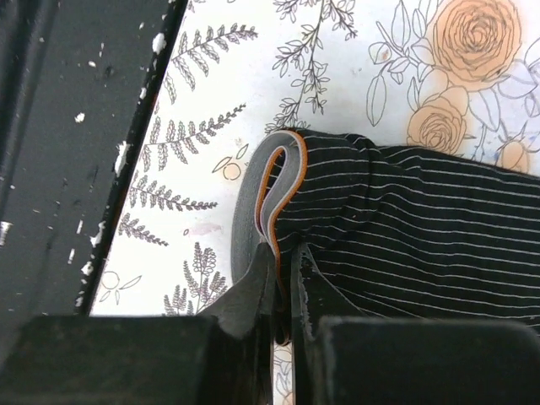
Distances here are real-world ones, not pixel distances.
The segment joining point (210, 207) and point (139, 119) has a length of 4.6cm.
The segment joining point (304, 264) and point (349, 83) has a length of 8.1cm.
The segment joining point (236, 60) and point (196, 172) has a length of 4.9cm.
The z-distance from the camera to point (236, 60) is 14.8cm.
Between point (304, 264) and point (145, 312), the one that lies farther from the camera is point (145, 312).
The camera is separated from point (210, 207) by 15.9cm.
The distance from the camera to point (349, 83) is 15.1cm.
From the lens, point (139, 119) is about 15.1cm away.
